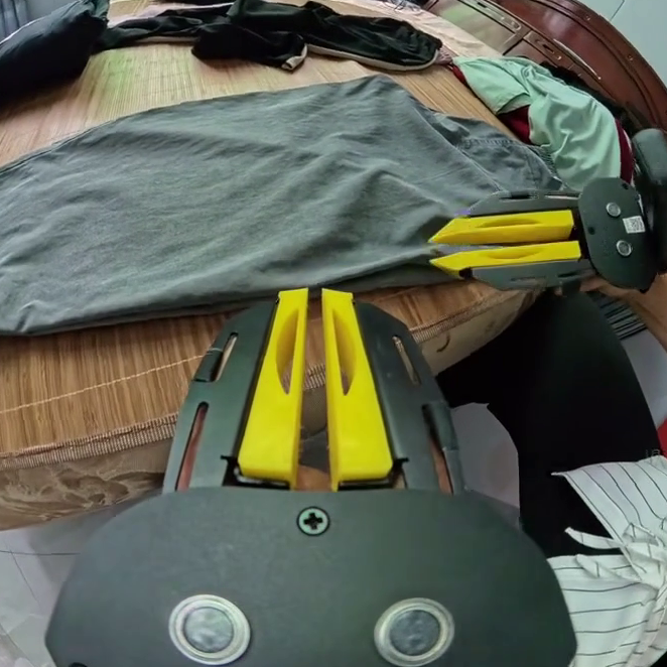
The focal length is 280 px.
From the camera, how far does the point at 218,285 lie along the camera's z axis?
0.698 feet

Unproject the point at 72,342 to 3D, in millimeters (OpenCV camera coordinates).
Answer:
(-219, 15, 178)

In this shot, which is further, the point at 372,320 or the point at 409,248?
the point at 409,248

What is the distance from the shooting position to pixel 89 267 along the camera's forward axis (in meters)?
0.193

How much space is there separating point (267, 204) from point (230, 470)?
0.844ft

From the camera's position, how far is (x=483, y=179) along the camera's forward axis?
1.198ft

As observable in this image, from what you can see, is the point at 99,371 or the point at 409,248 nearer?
the point at 99,371

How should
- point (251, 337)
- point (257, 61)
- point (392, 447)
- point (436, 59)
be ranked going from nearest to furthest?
point (392, 447) < point (251, 337) < point (257, 61) < point (436, 59)

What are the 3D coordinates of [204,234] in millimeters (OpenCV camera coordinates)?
(-118, -88, 232)

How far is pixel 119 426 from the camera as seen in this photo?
17.6 centimetres

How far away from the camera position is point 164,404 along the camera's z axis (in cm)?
19.1

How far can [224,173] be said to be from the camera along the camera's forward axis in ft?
0.852

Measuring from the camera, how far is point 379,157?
33.7cm

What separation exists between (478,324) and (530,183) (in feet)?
1.189

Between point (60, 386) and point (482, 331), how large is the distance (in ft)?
1.548

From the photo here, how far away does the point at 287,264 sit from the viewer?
0.239 metres

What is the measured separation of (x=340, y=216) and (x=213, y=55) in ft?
1.501

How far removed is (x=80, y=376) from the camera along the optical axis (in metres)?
0.174

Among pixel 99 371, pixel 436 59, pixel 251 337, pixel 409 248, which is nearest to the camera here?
pixel 251 337

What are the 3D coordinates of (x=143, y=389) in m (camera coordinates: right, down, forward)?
(-0.145, 0.047, 0.189)

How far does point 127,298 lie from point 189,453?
184mm

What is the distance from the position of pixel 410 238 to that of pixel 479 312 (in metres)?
0.118

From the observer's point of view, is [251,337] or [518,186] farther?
[518,186]
